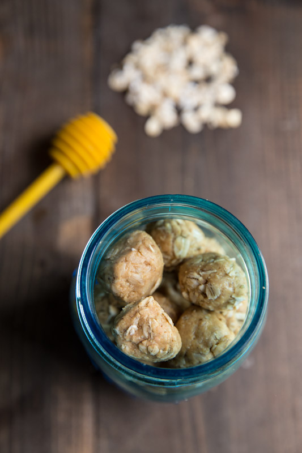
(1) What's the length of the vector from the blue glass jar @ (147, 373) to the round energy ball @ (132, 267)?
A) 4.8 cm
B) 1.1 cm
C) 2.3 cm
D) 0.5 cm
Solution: A
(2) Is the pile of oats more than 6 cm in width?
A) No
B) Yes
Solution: B
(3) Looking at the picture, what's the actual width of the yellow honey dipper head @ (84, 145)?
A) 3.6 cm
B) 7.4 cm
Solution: A
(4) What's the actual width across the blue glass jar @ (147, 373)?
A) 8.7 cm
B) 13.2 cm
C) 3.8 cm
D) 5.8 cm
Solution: A
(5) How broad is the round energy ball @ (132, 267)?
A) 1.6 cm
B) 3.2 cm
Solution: B
